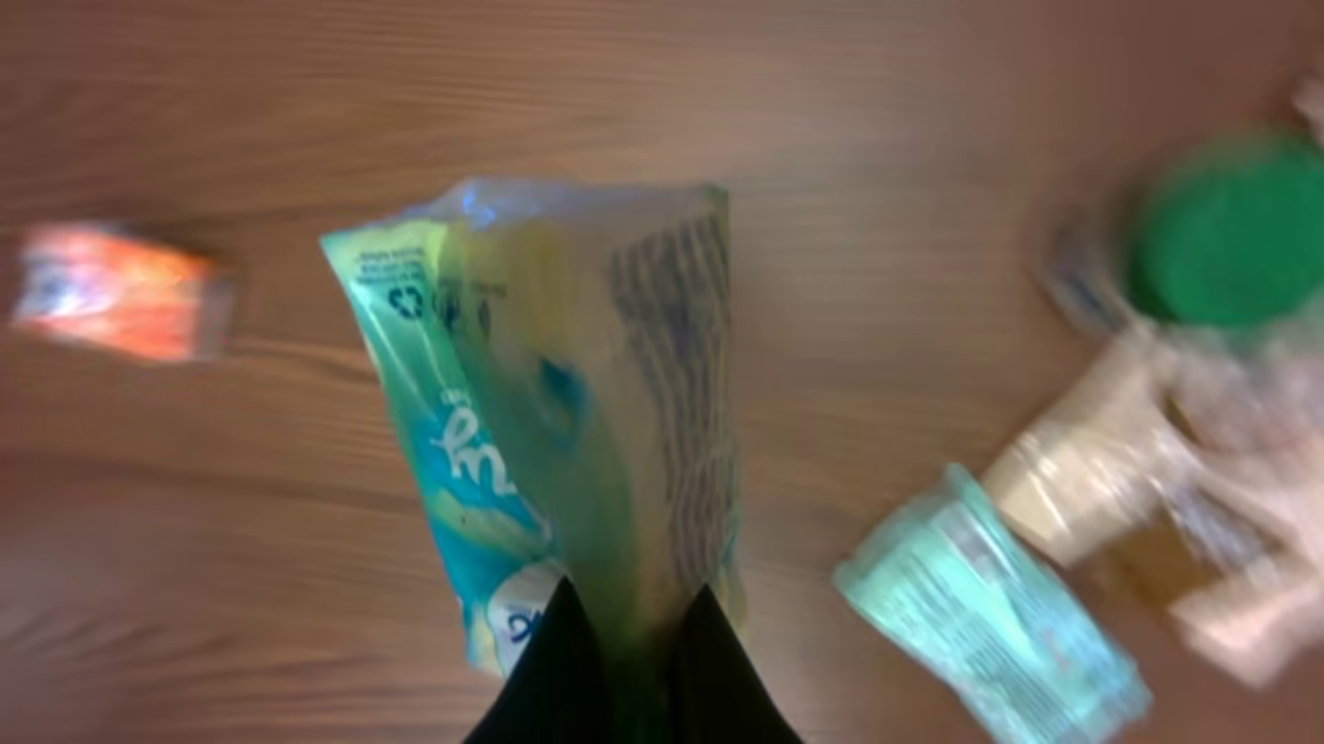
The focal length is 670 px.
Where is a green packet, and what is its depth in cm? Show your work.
Location: (940, 579)
Opposite edges: (944, 677), (1055, 581)
Apparent size = √((1055 - 944)² + (677 - 581)²) = 147 px
Actual size ≈ 6.6 cm
Distance from the camera = focal length × actual size / apparent size = 670 × 6.6 / 147 = 30.1 cm
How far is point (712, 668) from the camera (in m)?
0.067
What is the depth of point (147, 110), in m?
0.323
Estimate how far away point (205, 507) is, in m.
0.351
